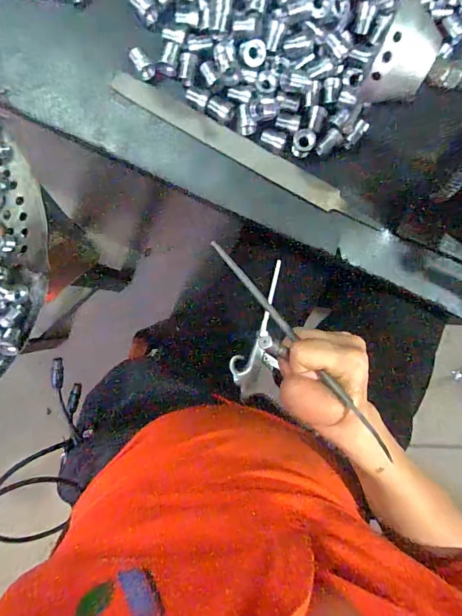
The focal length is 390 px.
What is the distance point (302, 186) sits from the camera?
0.384 meters

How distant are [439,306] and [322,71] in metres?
0.258

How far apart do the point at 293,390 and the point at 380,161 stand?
0.811 ft

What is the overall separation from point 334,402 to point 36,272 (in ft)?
1.090

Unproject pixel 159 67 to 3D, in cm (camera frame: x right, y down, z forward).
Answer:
(-7.0, -23.6, 37.8)

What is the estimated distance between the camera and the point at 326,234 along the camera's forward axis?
0.387m

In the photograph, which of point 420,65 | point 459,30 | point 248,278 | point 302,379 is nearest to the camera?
point 420,65

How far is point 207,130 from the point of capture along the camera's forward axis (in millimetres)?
381

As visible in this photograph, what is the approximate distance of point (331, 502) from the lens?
326mm

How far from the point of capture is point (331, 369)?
0.903 ft

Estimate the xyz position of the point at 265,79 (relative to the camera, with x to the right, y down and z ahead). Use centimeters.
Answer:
(3.3, -21.8, 36.9)

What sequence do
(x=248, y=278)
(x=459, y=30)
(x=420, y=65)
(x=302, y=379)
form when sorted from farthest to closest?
(x=459, y=30)
(x=248, y=278)
(x=302, y=379)
(x=420, y=65)

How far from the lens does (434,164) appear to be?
36.5 cm

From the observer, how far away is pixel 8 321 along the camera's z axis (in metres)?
0.409

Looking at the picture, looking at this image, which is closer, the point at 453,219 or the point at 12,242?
the point at 453,219

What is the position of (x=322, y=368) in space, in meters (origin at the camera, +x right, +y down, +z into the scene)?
(0.066, 0.043, 0.277)

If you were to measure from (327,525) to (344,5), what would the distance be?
44.9cm

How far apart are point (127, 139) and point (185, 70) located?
0.287 feet

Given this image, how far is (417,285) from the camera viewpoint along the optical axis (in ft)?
1.297

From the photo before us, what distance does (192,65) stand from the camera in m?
0.372

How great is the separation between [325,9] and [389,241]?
221mm

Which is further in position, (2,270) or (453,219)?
(2,270)

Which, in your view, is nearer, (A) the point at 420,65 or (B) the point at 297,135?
(A) the point at 420,65
